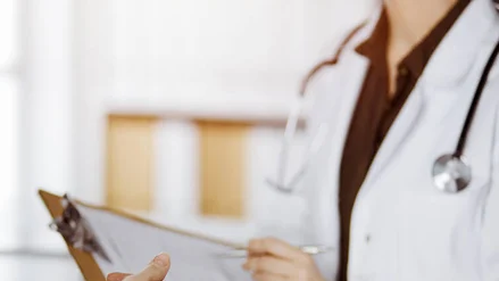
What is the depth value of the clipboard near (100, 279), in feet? 4
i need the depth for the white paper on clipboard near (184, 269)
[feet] 5
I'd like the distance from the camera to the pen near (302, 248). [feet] 5
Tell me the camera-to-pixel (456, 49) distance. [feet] 5
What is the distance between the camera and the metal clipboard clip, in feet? 5
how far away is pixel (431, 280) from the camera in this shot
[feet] 5
